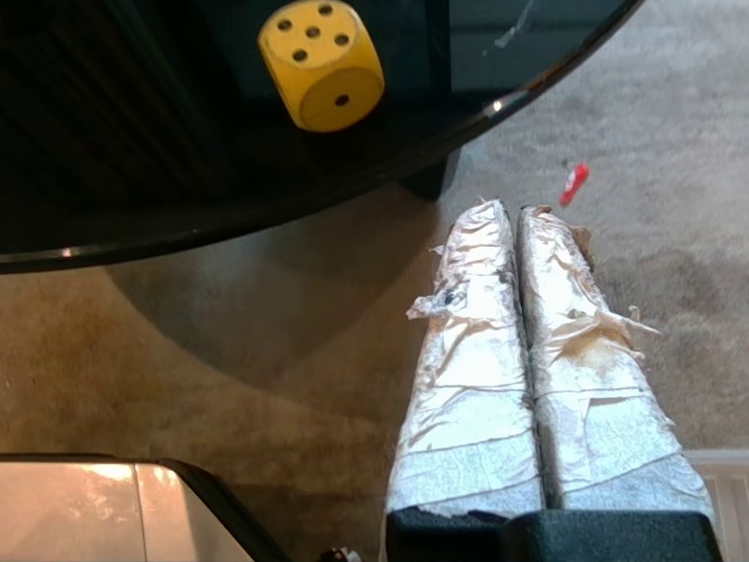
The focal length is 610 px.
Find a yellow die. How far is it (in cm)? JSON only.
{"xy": [322, 64], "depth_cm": 29.2}
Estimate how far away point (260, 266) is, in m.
0.780
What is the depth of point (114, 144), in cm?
33.2
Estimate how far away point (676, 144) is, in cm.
84.6
